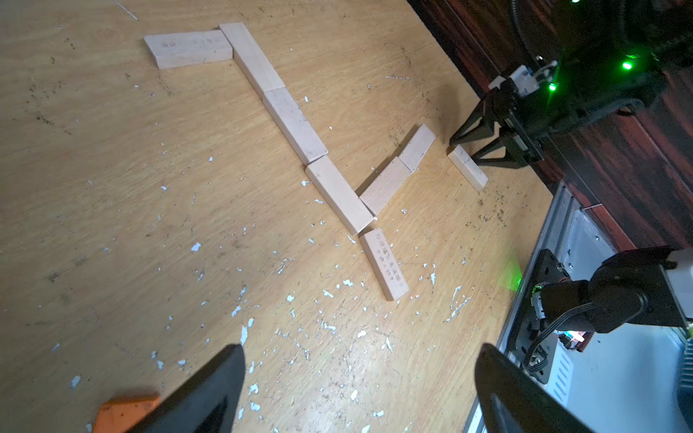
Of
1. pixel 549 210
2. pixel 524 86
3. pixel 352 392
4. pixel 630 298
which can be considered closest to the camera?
pixel 352 392

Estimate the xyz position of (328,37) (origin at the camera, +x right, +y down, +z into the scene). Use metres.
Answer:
(-0.039, -0.256, 0.365)

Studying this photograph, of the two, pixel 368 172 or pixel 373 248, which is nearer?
pixel 373 248

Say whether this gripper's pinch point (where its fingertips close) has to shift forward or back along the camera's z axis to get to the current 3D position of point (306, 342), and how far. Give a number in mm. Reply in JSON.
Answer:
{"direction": "forward", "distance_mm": 129}

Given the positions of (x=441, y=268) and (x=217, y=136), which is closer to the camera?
(x=217, y=136)

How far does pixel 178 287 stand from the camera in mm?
195

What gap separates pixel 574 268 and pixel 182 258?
610 mm

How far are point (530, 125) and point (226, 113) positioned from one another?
1.184 feet

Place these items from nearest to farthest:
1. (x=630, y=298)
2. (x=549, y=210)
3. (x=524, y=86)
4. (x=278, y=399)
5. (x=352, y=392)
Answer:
(x=278, y=399)
(x=352, y=392)
(x=630, y=298)
(x=524, y=86)
(x=549, y=210)

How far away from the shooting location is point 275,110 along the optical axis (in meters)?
0.27

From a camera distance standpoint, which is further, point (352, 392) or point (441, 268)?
point (441, 268)

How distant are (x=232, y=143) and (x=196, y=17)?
0.508ft

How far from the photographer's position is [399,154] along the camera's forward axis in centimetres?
33.8

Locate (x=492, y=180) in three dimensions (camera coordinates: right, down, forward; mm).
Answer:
(249, -64, 439)

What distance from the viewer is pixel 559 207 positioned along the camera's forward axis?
509 mm

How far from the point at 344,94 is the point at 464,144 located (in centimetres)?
23.1

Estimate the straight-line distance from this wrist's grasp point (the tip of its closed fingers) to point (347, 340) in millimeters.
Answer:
158

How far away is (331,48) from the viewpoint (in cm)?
35.9

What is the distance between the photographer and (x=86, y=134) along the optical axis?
0.20m

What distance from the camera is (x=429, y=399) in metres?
0.26

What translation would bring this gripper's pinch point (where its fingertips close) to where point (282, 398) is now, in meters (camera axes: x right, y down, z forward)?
(-0.060, 0.091, 0.108)

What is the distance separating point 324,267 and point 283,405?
11.3cm

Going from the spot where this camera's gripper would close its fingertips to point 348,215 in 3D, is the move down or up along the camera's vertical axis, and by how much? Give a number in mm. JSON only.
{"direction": "up", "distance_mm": 54}

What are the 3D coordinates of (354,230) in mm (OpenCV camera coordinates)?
(0, 13, 272)

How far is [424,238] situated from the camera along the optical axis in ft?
1.07

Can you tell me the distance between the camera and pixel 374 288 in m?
0.27

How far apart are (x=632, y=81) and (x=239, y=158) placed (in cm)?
38.9
